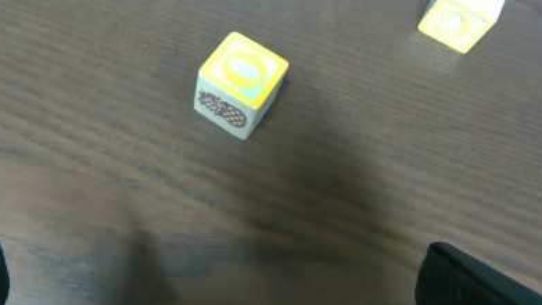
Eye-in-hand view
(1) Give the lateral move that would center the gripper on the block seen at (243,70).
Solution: 15 millimeters right.
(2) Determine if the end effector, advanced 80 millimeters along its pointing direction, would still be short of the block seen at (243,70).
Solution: yep
